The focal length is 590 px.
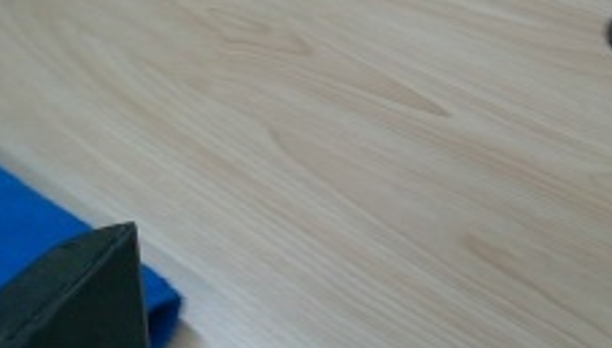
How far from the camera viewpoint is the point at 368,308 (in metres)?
0.196

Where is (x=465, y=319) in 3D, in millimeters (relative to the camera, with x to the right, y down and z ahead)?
(54, 49, 192)

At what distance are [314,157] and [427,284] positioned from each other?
71 mm

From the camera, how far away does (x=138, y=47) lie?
286mm

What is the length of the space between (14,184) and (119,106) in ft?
0.212

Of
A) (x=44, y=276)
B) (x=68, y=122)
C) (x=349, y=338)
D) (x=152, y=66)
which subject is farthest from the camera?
(x=152, y=66)

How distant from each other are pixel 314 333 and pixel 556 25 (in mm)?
200

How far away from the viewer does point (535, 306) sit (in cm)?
19.4

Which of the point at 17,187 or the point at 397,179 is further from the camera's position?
the point at 397,179

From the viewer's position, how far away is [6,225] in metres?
0.192

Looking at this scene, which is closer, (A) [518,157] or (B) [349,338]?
(B) [349,338]

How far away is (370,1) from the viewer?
11.92 inches

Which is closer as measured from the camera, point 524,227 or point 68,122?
point 524,227

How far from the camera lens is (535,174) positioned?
230 mm

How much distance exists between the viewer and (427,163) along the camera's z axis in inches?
9.25

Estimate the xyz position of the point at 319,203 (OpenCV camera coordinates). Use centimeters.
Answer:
(0.6, 1.2, 22.4)

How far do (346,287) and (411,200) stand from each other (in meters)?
0.045

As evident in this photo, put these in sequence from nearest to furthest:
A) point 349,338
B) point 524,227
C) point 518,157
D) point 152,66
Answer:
point 349,338 → point 524,227 → point 518,157 → point 152,66

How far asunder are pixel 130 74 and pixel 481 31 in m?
0.167

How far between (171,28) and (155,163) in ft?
0.279

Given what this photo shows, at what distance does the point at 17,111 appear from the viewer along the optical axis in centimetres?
26.1

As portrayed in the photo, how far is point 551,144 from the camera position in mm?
239

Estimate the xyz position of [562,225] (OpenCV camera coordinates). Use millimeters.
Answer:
(97, 19, 214)
